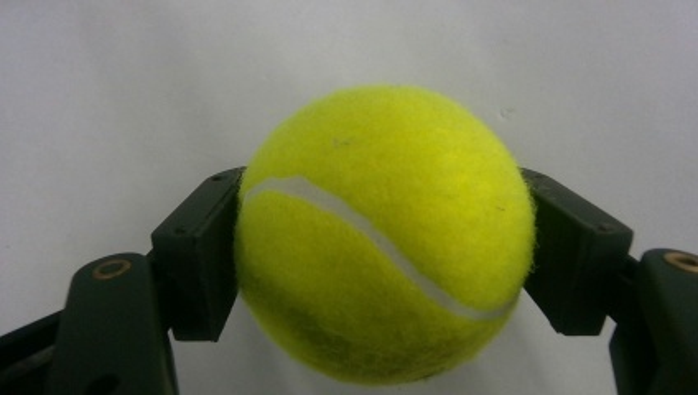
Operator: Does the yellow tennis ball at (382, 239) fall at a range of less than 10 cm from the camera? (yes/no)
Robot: yes
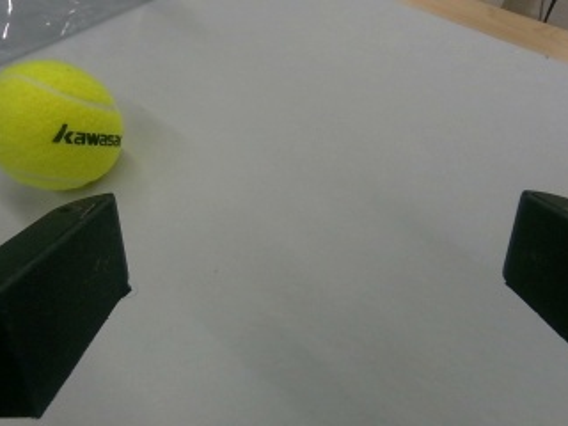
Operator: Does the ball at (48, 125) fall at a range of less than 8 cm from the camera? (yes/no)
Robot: no
